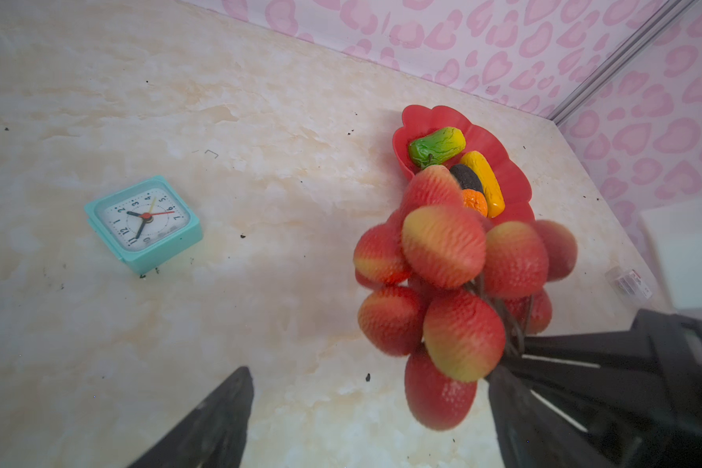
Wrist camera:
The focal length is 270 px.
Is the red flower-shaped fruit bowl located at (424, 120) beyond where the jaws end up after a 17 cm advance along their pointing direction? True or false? true
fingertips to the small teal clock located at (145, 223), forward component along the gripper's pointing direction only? about 14.3 cm
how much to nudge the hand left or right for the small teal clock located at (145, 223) 18.6 cm to the left
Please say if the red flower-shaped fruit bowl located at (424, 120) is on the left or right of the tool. right
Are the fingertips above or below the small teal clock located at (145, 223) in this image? below
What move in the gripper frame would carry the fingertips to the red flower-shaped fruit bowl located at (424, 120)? 9.7 cm to the right; 4.1 cm up; 40.8 cm forward
